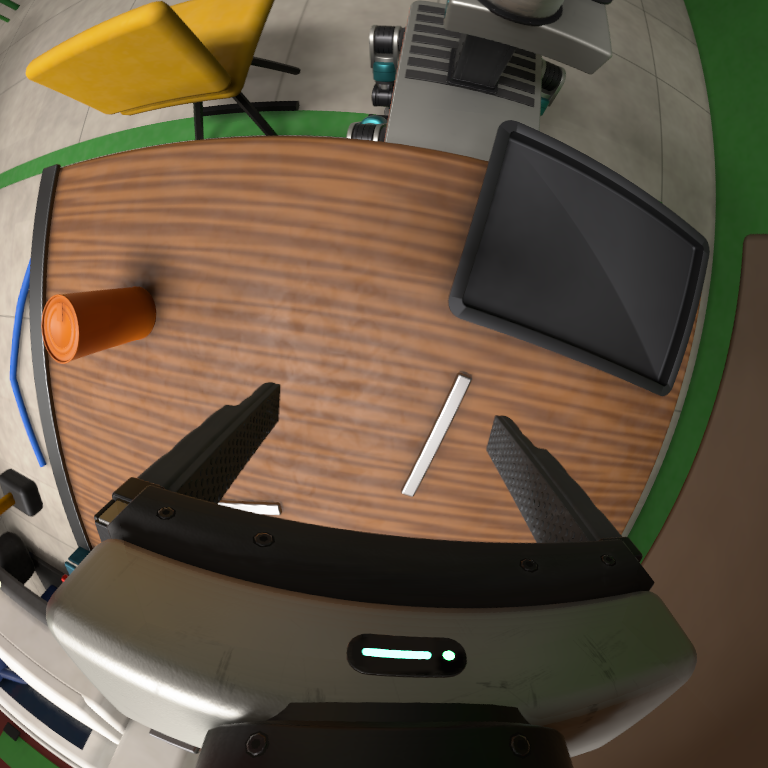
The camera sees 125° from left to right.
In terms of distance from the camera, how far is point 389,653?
4.3 cm

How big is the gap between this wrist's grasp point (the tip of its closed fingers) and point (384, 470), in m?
0.371

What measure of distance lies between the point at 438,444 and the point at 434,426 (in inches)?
1.21

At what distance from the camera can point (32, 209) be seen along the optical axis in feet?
3.732

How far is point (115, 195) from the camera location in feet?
1.405

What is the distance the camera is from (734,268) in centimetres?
105.8

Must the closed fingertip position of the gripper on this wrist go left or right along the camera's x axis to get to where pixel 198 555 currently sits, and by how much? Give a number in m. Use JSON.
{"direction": "left", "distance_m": 0.038}

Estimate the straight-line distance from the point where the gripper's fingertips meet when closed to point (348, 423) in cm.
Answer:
33.6

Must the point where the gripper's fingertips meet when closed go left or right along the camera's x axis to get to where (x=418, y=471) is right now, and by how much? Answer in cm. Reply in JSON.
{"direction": "right", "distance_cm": 5.3}

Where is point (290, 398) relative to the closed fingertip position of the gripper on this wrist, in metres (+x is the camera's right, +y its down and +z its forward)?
(-0.145, 0.002, 0.319)

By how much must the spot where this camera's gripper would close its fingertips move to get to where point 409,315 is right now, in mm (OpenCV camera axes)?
(34, -117, 283)

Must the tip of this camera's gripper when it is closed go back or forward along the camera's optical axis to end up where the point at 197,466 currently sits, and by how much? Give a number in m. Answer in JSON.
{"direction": "back", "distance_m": 0.103}

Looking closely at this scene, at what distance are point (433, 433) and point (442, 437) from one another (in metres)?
0.016

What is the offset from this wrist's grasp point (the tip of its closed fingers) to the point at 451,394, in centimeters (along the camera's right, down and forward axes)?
(9.7, -0.5, 30.3)

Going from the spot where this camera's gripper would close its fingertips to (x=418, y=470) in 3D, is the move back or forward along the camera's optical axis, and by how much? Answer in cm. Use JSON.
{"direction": "forward", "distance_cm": 33.8}

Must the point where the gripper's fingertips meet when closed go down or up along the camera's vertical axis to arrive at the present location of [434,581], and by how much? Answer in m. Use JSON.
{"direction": "down", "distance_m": 0.019}

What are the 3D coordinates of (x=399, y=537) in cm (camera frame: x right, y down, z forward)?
(0.3, 3.5, 7.4)

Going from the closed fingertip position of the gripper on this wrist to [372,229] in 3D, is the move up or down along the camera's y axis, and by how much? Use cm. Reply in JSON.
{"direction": "up", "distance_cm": 23.5}

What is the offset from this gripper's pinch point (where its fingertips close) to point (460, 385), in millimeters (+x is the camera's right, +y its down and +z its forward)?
(110, -18, 298)

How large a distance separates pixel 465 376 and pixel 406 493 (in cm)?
21.4
